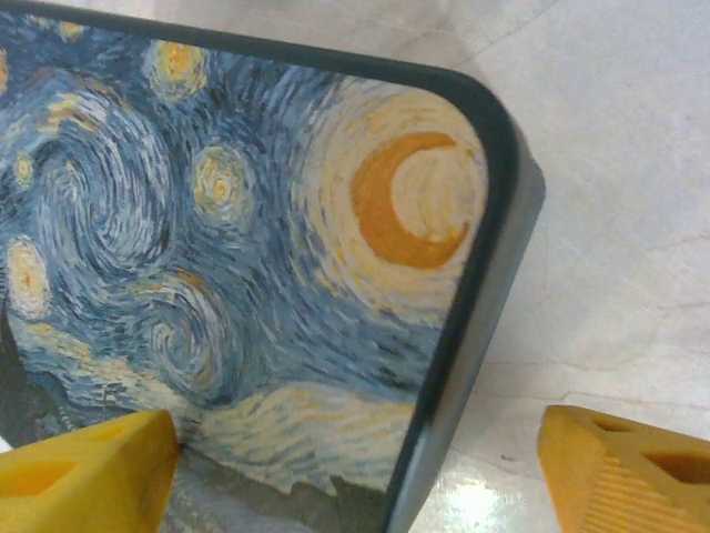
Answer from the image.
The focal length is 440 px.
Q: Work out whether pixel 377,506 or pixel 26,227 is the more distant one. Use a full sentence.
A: Between pixel 377,506 and pixel 26,227, the one lying at greater depth is pixel 26,227.
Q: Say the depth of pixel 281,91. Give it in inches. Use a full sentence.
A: The image puts pixel 281,91 at a depth of 2.9 inches.
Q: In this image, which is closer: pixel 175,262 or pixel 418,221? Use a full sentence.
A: From the camera's viewpoint, the closer of pixel 175,262 and pixel 418,221 is pixel 418,221.
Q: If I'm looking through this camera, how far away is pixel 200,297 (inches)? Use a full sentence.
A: The camera sees pixel 200,297 at a depth of 3.5 inches.
